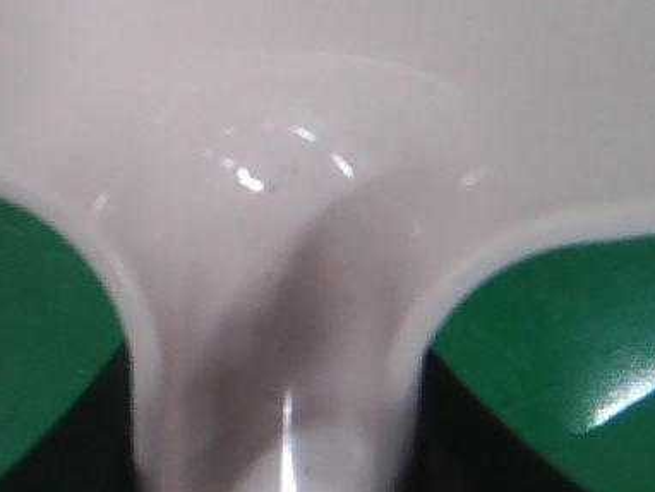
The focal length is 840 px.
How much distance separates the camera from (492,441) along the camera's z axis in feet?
0.287

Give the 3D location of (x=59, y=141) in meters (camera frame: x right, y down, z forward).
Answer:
(-0.038, -0.014, 0.115)

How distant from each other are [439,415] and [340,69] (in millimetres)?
51

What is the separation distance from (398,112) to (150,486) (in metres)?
0.061

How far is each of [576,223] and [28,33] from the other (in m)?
0.087

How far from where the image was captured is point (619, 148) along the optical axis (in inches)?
4.58

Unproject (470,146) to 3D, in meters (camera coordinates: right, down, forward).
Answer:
(0.019, -0.013, 0.114)

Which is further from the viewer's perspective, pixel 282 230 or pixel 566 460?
pixel 566 460

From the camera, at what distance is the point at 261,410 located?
111 millimetres

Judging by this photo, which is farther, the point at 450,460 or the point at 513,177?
the point at 513,177

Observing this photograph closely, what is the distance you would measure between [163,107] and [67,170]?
0.060 feet

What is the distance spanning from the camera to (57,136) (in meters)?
0.115

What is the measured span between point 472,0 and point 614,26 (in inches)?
0.76

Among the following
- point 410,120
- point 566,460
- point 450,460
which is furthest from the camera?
point 566,460

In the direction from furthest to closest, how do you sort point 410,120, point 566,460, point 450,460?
1. point 566,460
2. point 410,120
3. point 450,460

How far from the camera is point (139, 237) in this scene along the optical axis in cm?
12.1

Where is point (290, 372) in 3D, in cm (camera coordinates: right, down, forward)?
(-0.5, 1.6, 11.2)

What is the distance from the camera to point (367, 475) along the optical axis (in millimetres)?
81

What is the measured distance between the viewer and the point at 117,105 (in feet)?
0.370

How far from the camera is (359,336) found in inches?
4.23

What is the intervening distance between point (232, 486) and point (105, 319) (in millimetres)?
109

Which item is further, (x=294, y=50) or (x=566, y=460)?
(x=566, y=460)

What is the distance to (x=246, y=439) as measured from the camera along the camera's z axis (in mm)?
86
